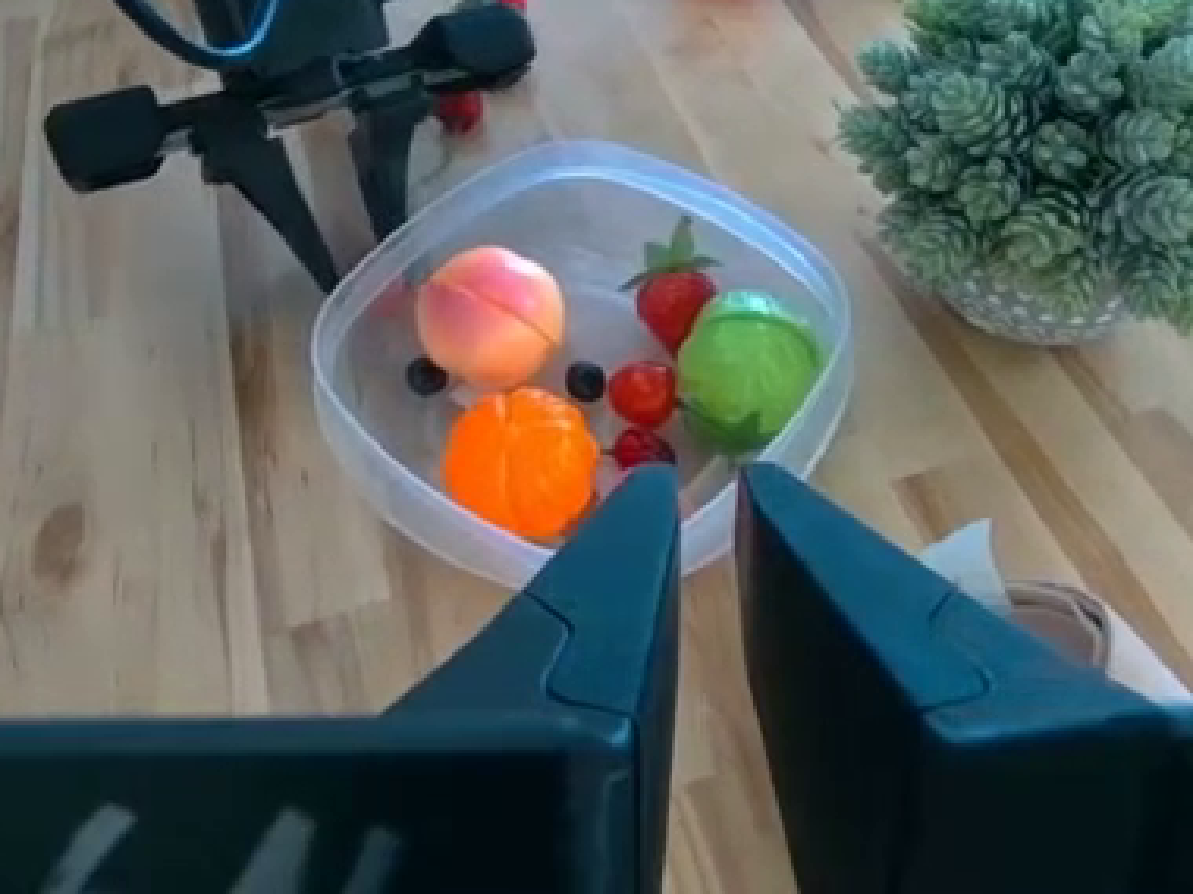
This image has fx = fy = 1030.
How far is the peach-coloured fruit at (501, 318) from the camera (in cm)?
40.4
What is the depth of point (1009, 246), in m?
0.353
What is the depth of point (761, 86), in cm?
56.1
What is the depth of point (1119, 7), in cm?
33.7
